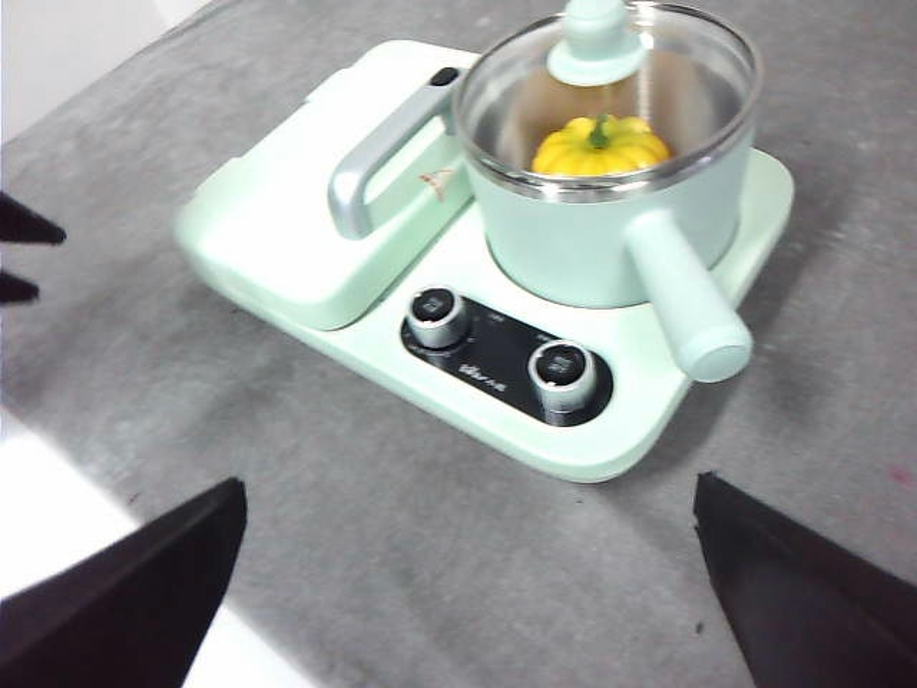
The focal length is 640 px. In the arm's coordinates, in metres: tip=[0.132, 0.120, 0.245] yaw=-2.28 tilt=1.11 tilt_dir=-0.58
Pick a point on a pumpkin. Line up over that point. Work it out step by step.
Pumpkin: pixel (601, 146)
Spot straight below the gripper: below the image
Error right in the image ≈ 0.049 m
Error up in the image ≈ 0.274 m
Image right, in the arm's axes = (cos(yaw), sin(yaw)) = (cos(-2.28), sin(-2.28)) = (-0.651, -0.759)
Image up, in the arm's axes = (-sin(yaw), cos(yaw)) = (0.759, -0.651)
Move = error right · image right + error up · image up = 0.049 · (-0.651, -0.759) + 0.274 · (0.759, -0.651) = (0.176, -0.216) m
Target = tip + move = (0.132, 0.120) + (0.176, -0.216) = (0.308, -0.096) m
Distance to move = √(0.176² + (-0.216)²) = 0.279 m
Already lined up (within 0.02 m)? 0.279 ≥ 0.02, so no
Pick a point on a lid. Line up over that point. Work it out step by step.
Lid: pixel (609, 42)
Spot straight below the gripper: below the image
Error right in the image ≈ 0.057 m
Error up in the image ≈ 0.257 m
Image right, in the arm's axes = (cos(yaw), sin(yaw)) = (cos(-2.28), sin(-2.28)) = (-0.651, -0.759)
Image up, in the arm's axes = (-sin(yaw), cos(yaw)) = (0.759, -0.651)
Move = error right · image right + error up · image up = 0.057 · (-0.651, -0.759) + 0.257 · (0.759, -0.651) = (0.158, -0.211) m
Target = tip + move = (0.132, 0.120) + (0.158, -0.211) = (0.290, -0.091) m
Distance to move = √(0.158² + (-0.211)²) = 0.264 m
Already lined up (within 0.02 m)? 0.264 ≥ 0.02, so no
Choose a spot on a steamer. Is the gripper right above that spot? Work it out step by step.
Steamer: pixel (601, 242)
Spot straight below the gripper: below the image
Error right in the image ≈ 0.039 m
Error up in the image ≈ 0.193 m
Image right, in the arm's axes = (cos(yaw), sin(yaw)) = (cos(-2.28), sin(-2.28)) = (-0.651, -0.759)
Image up, in the arm's axes = (-sin(yaw), cos(yaw)) = (0.759, -0.651)
Move = error right · image right + error up · image up = 0.039 · (-0.651, -0.759) + 0.193 · (0.759, -0.651) = (0.121, -0.155) m
Target = tip + move = (0.132, 0.120) + (0.121, -0.155) = (0.253, -0.035) m
Distance to move = √(0.121² + (-0.155)²) = 0.197 m
Lined up (within 0.02 m)? 0.197 ≥ 0.02, so no
